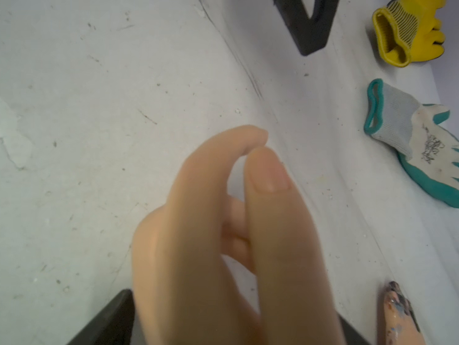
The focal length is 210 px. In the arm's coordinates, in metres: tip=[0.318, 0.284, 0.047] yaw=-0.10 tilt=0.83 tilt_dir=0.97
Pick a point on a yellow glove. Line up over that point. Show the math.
Yellow glove: pixel (410, 36)
Going straight down, the gripper lands at: (192, 285)
Gap right in the picture: about 0.266 m
Gap up in the picture: about 0.254 m
Picture right, in the arm's axes = (cos(yaw), sin(yaw)) = (cos(-0.10), sin(-0.10)) = (0.995, -0.100)
Picture up, in the arm's axes = (-sin(yaw), cos(yaw)) = (0.100, 0.995)
Move = gap right * picture right + gap up * picture up = 0.266 * (0.995, -0.100) + 0.254 * (0.100, 0.995) = (0.290, 0.226) m
New position = tip + move = (0.318, 0.284) + (0.290, 0.226) = (0.608, 0.510) m
Length of the move = sqrt(0.290^2 + 0.226^2) = 0.368 m
Already lined up (within 0.02 m)? 0.368 >= 0.02, so no
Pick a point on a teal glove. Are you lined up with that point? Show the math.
Teal glove: pixel (401, 121)
Going straight down, the gripper lands at: (192, 285)
Gap right in the picture: about 0.248 m
Gap up in the picture: about 0.150 m
Picture right, in the arm's axes = (cos(yaw), sin(yaw)) = (cos(-0.10), sin(-0.10)) = (0.995, -0.100)
Picture up, in the arm's axes = (-sin(yaw), cos(yaw)) = (0.100, 0.995)
Move = gap right * picture right + gap up * picture up = 0.248 * (0.995, -0.100) + 0.150 * (0.100, 0.995) = (0.262, 0.124) m
New position = tip + move = (0.318, 0.284) + (0.262, 0.124) = (0.580, 0.408) m
Length of the move = sqrt(0.262^2 + 0.124^2) = 0.290 m
Lined up (within 0.02 m)? 0.290 >= 0.02, so no
